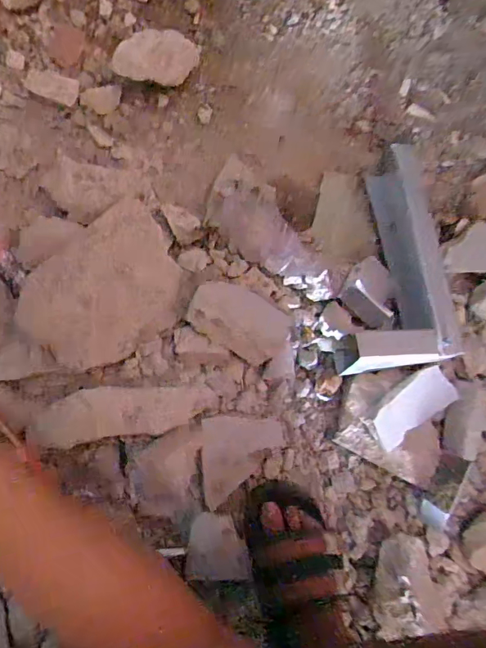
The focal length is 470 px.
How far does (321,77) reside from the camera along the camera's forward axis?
2.288 feet

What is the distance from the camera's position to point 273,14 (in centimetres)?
67.5

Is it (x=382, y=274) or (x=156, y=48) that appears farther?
(x=382, y=274)

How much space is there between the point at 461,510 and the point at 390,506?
0.107 m

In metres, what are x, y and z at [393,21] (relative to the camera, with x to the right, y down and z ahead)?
(0.228, -0.457, 0.706)

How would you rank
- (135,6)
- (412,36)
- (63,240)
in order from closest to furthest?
(63,240) → (135,6) → (412,36)

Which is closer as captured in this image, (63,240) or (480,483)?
(63,240)

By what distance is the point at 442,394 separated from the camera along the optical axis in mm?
599

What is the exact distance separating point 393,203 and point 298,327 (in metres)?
0.223

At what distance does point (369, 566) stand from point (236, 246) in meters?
0.436

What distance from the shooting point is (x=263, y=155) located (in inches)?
25.95

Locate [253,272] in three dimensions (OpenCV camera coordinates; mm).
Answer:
(13, -68, 608)

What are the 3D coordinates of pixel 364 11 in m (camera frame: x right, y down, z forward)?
(0.183, -0.470, 0.702)

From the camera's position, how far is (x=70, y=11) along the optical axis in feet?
2.029

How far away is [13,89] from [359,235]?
19.79 inches

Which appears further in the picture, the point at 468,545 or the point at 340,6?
the point at 340,6

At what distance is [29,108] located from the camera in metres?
0.602

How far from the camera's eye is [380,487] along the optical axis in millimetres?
615

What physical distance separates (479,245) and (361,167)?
0.224m

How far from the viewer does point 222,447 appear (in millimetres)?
589

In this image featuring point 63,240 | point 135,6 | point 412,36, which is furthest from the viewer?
point 412,36

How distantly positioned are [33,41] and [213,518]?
2.134ft

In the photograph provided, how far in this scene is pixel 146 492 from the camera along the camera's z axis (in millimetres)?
561
